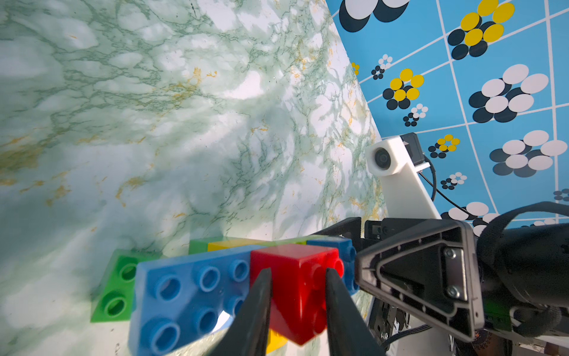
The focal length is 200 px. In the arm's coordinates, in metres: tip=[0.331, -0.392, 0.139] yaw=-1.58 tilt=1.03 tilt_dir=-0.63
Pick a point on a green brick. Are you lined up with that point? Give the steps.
Green brick: at (111, 307)
Going straight down, the gripper lands at: (293, 280)
Gap right in the picture ≈ -0.058 m
Gap up in the picture ≈ -0.017 m
Picture right, in the arm's axes = (cos(yaw), sin(yaw)) = (cos(-1.58), sin(-1.58)) = (-0.009, -1.000)
Picture up, in the arm's axes = (-sin(yaw), cos(yaw)) = (1.000, -0.009)
Move = gap right × picture right + gap up × picture up = -0.058 × (-0.009, -1.000) + (-0.017) × (1.000, -0.009) = (-0.016, 0.058) m
Goal = tip + move = (0.331, -0.392) + (-0.016, 0.058) = (0.315, -0.334) m
Distance to move = √((-0.016)² + 0.058²) = 0.060 m
Lined up (within 0.02 m)? 0.060 ≥ 0.02, so no
